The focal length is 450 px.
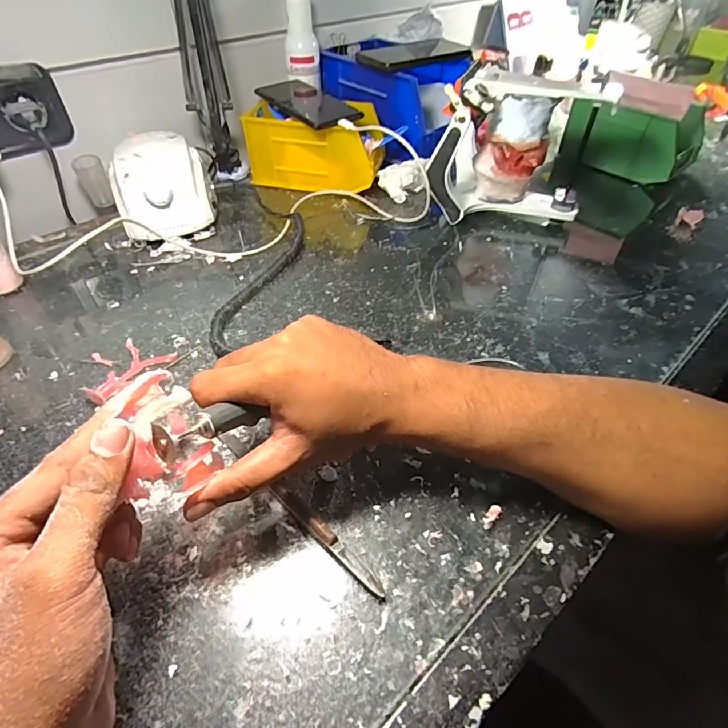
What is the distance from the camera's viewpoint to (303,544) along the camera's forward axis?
28.3 centimetres

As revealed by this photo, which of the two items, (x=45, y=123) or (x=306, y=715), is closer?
(x=306, y=715)

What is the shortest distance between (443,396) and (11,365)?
1.212 feet

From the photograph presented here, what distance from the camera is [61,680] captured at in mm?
154

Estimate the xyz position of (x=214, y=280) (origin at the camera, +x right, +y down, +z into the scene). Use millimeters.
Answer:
(-158, -88, 475)

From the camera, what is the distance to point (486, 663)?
0.797 feet

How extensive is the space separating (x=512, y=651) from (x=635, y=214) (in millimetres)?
657

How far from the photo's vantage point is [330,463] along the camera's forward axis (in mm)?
323

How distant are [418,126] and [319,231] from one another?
219 millimetres

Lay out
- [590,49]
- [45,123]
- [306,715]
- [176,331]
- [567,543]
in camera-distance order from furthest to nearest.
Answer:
[590,49]
[45,123]
[176,331]
[567,543]
[306,715]

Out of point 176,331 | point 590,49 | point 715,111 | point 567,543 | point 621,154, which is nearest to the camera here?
point 567,543

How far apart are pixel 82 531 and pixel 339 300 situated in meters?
0.320

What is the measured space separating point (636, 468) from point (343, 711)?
0.206 metres

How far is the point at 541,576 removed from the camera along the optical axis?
274 millimetres

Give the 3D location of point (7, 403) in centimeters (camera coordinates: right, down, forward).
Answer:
(-28.4, 3.1, 35.8)

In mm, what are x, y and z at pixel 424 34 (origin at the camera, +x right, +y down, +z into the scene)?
(95, -522, 710)

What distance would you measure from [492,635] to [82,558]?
212 millimetres

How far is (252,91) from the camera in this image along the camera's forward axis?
63.7cm

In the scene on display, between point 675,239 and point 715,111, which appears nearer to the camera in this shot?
point 675,239

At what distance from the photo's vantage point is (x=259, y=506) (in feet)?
0.985

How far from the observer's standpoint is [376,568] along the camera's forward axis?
273 mm

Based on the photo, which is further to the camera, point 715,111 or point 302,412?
point 715,111

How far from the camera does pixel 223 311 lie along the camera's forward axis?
16.74 inches
